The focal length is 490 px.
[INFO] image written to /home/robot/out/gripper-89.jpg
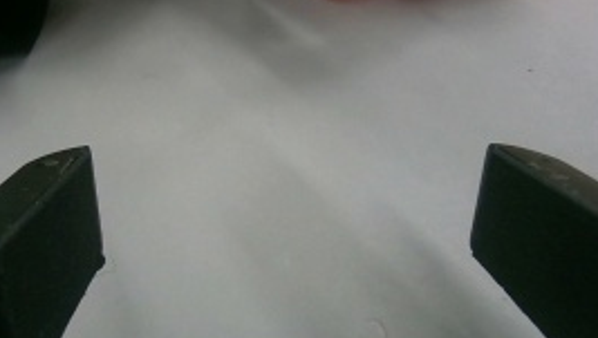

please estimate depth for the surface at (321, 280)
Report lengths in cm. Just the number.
13.1
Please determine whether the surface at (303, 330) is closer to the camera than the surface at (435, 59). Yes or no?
Yes
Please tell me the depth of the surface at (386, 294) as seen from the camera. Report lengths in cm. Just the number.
12.7
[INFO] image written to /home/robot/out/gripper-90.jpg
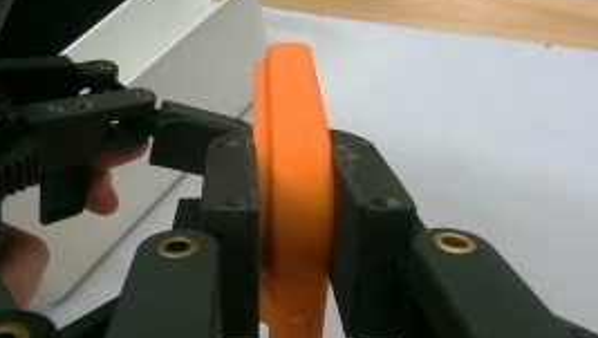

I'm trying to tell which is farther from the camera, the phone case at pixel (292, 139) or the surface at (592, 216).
surface at (592, 216)
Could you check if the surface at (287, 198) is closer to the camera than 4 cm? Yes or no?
No
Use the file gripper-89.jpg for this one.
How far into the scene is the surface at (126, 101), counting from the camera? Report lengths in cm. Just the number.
18.0
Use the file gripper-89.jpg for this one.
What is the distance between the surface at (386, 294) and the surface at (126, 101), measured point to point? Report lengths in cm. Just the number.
11.7
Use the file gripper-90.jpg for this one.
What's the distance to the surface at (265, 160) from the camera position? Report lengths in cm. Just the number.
9.7
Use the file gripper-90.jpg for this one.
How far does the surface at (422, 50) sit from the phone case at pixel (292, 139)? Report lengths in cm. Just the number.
34.1
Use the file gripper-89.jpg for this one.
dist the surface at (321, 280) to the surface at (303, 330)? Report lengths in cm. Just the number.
1.4
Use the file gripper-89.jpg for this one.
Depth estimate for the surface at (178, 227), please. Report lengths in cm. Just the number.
14.8
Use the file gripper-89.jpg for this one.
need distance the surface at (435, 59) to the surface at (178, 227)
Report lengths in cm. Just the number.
9.7
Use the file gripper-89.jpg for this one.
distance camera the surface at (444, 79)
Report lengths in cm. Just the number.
15.6
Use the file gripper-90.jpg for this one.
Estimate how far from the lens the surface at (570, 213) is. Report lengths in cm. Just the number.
27.7
